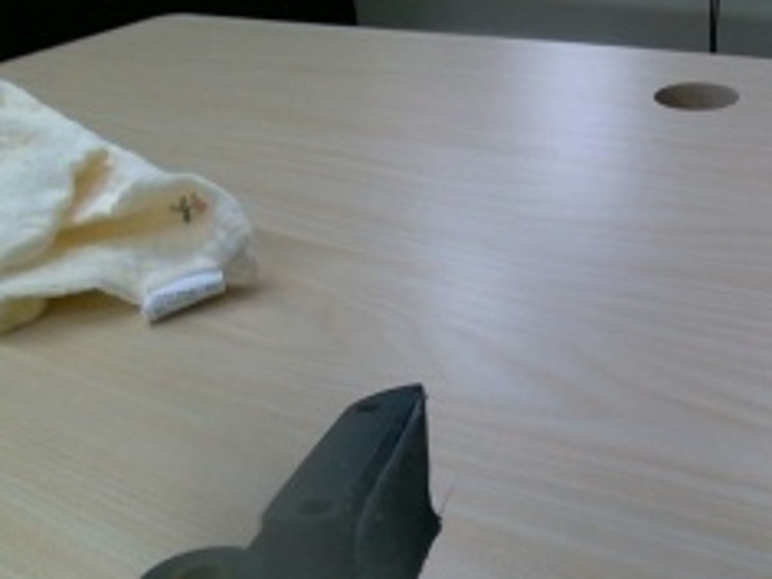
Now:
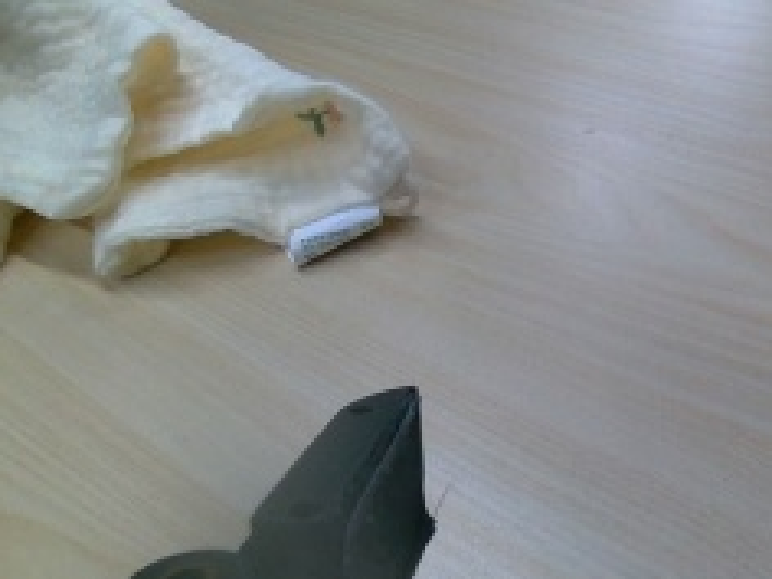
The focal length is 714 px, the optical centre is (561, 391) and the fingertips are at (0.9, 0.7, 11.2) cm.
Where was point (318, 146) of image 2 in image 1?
[182, 228]
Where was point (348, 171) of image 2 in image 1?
[201, 245]
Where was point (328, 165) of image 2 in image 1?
[188, 242]
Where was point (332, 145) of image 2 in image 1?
[193, 228]
